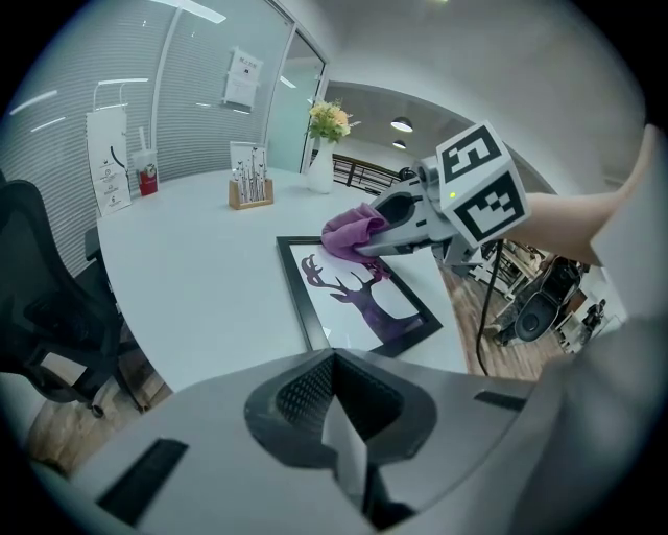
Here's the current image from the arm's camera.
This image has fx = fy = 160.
How far away does the spot at <215, 274> sit from the point where this was shot in centimetres?
15.7

Please tell me the depth of the spot at <466, 251> as seen from the camera. Measure in centimetres.
13.5

Checking: how far is the spot at <242, 292> from my camera right now in centimetres?
14.8

What's the distance from my viewpoint to the spot at <299, 265> in centimetres?
19.2

From the camera, how far is the spot at <231, 135> in centimetres?
98.7

Give me the range from the camera to the spot at <469, 276>. Measure in centimetres.
220.1

Compute the depth of the spot at <402, 266> in camera coordinates. Measure in centimetres.
26.9

Estimate the true distance between the spot at <469, 276> and the spot at <242, 292>. Measure in centimetres.
315.1

